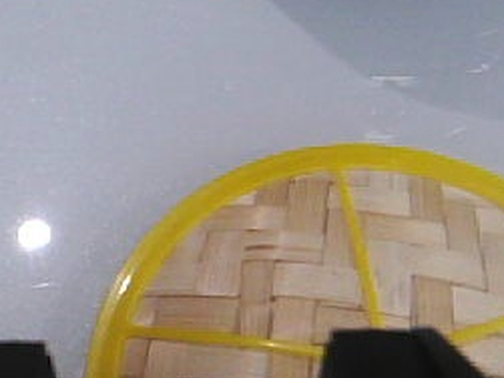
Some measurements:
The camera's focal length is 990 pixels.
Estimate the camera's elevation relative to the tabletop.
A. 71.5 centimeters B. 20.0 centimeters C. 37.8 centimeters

C.

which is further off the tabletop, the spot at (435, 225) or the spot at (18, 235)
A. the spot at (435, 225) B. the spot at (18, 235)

A.

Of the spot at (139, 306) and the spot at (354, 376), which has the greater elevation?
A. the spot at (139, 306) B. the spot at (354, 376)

B.

